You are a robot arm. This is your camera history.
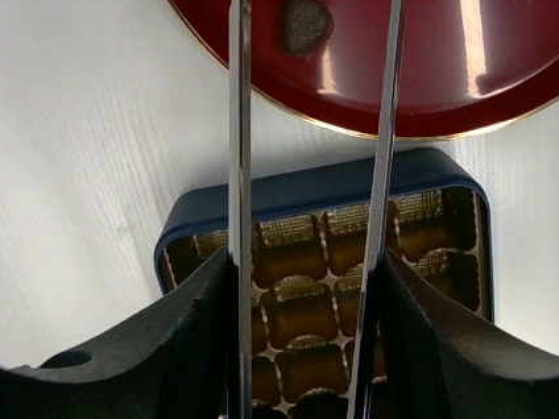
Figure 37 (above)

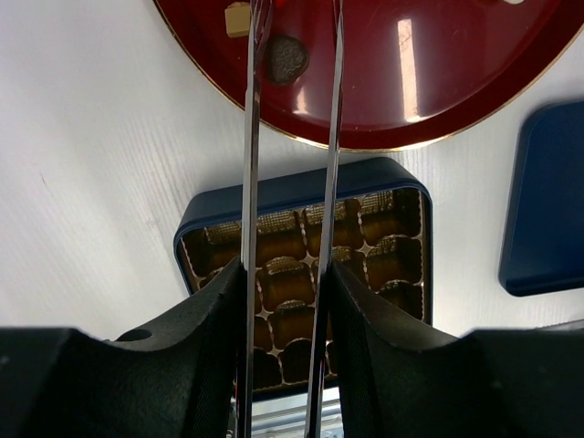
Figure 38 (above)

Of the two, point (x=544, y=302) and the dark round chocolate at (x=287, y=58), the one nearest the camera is the dark round chocolate at (x=287, y=58).
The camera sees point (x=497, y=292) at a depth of 362 millimetres.
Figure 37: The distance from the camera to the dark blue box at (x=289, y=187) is 295 millimetres.
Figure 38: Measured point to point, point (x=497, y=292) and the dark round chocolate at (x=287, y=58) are 306 millimetres apart.
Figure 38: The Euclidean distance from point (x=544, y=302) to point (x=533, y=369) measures 424 millimetres.
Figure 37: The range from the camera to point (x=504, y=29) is 284 millimetres.
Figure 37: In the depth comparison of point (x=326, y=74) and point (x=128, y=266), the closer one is point (x=326, y=74).
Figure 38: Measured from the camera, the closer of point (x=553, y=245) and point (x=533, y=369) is point (x=533, y=369).
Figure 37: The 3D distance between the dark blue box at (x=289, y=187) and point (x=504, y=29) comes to 153 millimetres.
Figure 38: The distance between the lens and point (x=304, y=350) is 341 millimetres.
